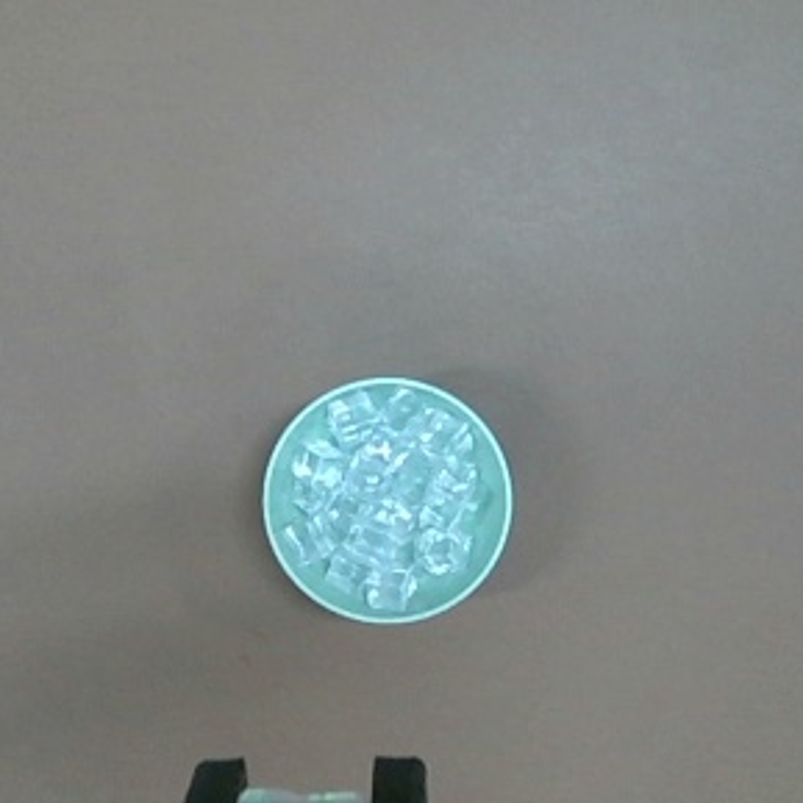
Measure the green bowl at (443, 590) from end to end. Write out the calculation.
Physical size ~ 13.3 cm
Edges: (387, 379), (387, 623)
Size in pixels = 623 - 379 = 244 px
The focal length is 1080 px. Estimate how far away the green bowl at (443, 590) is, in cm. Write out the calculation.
Distance = focal length * physical size / size in pixels = 1080 * 13.3 / 244 = 58.9 cm
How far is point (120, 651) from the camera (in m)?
0.647
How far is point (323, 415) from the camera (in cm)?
58.8
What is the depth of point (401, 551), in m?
0.590
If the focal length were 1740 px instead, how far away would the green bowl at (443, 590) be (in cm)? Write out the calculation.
Distance = focal length * physical size / size in pixels = 1740 * 13.3 / 244 = 94.8 cm
